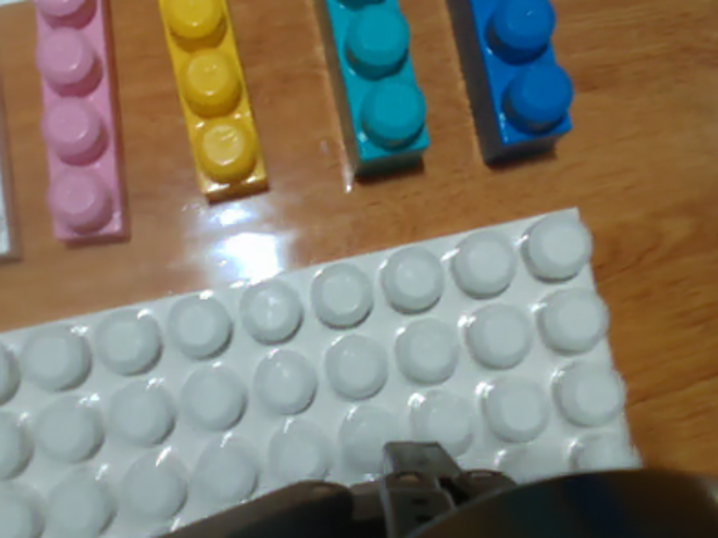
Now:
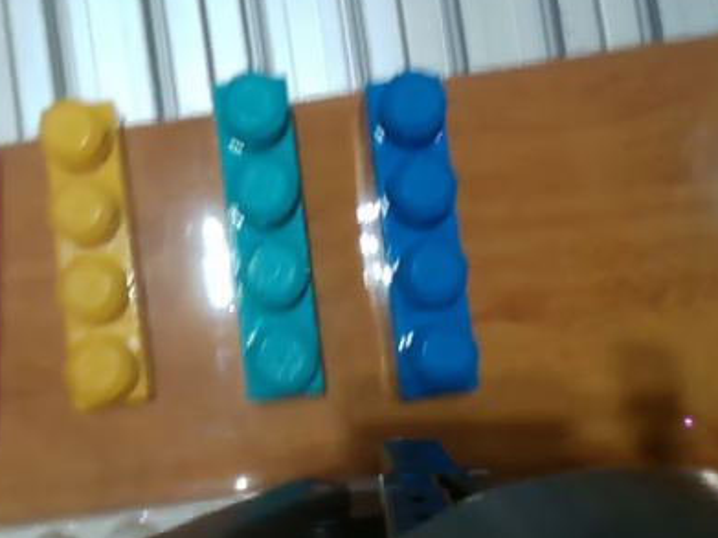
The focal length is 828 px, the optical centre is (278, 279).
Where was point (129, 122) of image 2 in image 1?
out of view
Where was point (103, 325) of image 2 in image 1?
[220, 116]
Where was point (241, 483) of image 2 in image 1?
[354, 259]
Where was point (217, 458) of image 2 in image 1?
[330, 234]
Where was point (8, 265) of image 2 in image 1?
[123, 84]
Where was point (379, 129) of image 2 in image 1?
out of view
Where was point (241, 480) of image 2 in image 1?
[354, 256]
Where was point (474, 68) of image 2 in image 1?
out of view
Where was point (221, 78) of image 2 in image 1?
out of view
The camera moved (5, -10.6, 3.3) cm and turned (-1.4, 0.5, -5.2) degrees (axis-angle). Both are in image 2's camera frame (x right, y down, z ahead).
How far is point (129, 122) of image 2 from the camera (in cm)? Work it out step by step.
Match in image 1: out of view, so can't triangulate
Depth by eye ≈ 37.9 cm
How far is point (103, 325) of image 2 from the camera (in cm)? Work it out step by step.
Match in image 1: (220, 116)
Lens distortion: small
Corrected for the turn = (220, 116) rotated by (1.4, -0.5, 5.2) degrees = (228, 90)
Shift in y = 90 - 325 = -235 px
Pixels from centre = 90 - 279 = -189 px
Depth = (focal length * move down - pixels from centre * move ahead) / shift = (828 * (-10.6) - (-189) * 3.3) / (-235) = (-8776.8 - (-623.7)) / (-235) = -8153.1 / (-235) = 34.7 cm
